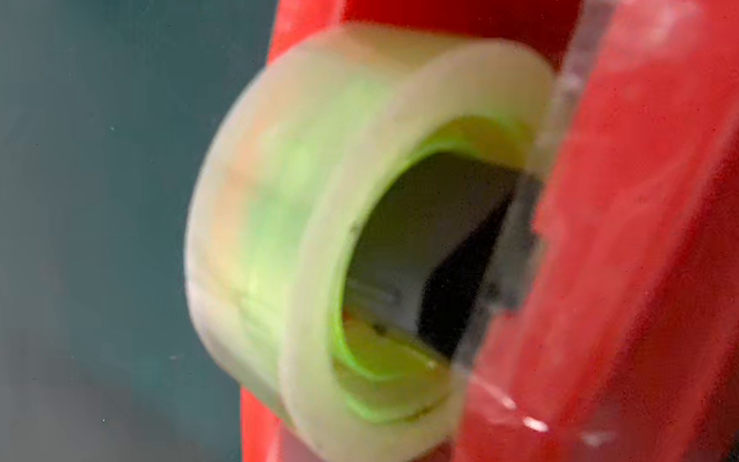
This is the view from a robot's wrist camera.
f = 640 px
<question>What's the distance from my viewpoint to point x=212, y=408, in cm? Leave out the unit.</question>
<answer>19.6</answer>
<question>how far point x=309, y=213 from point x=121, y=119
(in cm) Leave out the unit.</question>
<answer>19.6</answer>
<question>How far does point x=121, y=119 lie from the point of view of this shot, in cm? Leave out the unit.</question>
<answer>23.2</answer>
